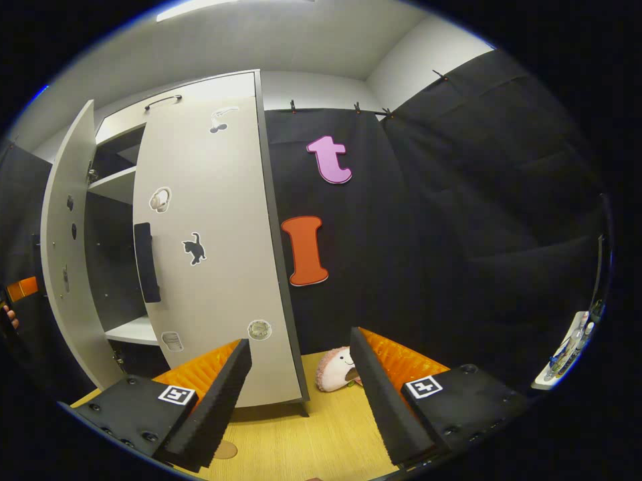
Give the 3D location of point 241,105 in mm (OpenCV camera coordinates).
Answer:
(-173, -364, 383)

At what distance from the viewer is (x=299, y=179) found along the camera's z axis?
0.89 m

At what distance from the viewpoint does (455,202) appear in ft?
2.60

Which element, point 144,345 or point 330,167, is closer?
point 144,345

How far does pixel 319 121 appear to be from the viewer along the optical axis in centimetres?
95.7

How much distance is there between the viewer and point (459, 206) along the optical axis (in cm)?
77.6

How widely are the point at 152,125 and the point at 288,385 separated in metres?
0.77

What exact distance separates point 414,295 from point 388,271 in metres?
0.21

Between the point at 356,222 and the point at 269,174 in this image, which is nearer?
the point at 269,174

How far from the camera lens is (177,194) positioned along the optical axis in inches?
13.04

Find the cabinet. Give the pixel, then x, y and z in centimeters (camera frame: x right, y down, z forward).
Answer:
[124,187], at (-53.3, -17.7, 38.5)

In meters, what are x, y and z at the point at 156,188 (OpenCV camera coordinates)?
(-0.320, -0.121, 0.318)

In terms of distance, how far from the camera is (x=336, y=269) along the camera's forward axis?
89.4 cm

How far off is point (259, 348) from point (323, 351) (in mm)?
642

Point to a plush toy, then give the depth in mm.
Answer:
(335,367), 595 mm

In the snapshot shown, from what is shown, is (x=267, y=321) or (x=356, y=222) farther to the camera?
(x=356, y=222)

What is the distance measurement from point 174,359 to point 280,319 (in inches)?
9.93

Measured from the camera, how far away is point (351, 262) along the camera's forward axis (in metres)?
0.91

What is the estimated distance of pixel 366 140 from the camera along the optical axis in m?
0.99
